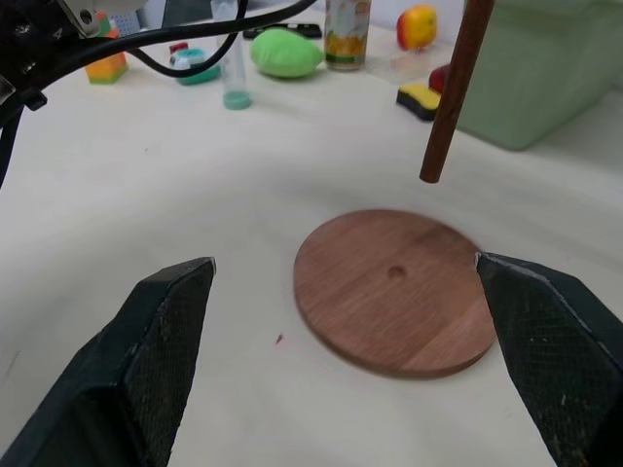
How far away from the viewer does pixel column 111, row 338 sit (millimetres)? About 63 millimetres.
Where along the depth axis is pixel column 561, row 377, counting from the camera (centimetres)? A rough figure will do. About 7 centimetres.
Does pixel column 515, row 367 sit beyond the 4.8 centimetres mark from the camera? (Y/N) Y.
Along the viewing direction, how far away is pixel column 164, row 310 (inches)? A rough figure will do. About 3 inches.
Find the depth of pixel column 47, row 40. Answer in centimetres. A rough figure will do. About 16 centimetres.
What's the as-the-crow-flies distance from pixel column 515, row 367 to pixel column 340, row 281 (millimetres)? About 181 millimetres.
